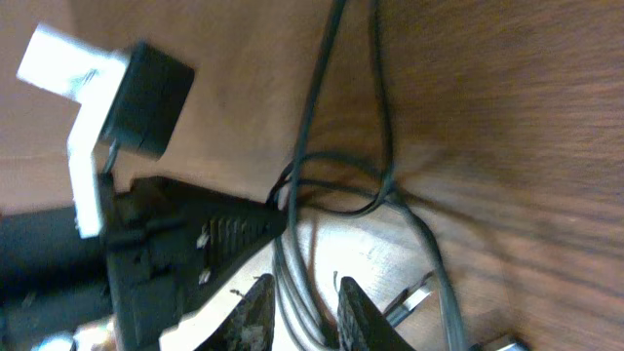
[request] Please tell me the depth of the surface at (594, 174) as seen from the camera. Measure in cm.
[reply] Its depth is about 9.4 centimeters.
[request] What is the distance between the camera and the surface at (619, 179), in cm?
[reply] It's roughly 9.0 centimeters from the lens.
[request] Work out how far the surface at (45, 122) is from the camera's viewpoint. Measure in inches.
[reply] The depth is 25.7 inches.
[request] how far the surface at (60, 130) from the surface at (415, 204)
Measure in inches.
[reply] Approximately 31.2 inches.
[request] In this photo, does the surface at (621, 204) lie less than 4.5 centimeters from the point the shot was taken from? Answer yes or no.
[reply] No.
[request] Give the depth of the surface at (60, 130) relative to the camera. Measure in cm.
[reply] Depth: 67.1 centimeters.
